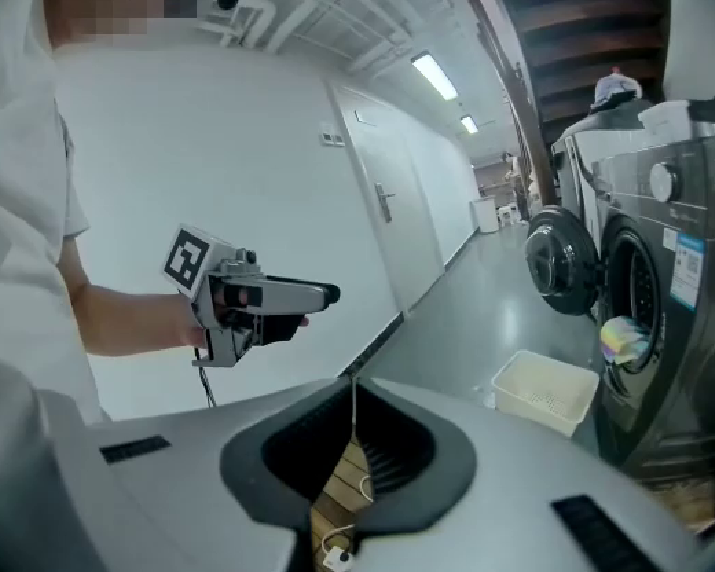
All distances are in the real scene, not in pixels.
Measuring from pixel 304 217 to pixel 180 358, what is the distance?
0.886 metres

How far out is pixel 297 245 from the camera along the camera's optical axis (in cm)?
104.6

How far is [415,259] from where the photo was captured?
196.8cm

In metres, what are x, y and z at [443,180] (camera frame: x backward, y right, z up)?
(-2.889, 1.354, 1.646)

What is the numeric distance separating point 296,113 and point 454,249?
2652mm

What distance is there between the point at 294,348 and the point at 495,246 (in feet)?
10.567

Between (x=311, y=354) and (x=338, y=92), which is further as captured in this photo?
(x=338, y=92)

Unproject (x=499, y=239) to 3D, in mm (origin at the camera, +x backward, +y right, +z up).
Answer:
(-3126, 2470, 784)

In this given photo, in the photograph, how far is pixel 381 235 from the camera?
62.47 inches

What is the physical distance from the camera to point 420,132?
2.494 m

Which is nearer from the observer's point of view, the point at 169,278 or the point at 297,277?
the point at 169,278

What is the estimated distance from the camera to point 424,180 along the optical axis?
2.329 m

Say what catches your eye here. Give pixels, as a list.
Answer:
- basket (547,389)

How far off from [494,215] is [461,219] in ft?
4.354

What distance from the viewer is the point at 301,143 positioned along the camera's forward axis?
3.561ft

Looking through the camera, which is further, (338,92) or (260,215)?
(338,92)

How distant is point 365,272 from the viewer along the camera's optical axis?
1.413 meters

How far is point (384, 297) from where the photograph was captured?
1558 millimetres
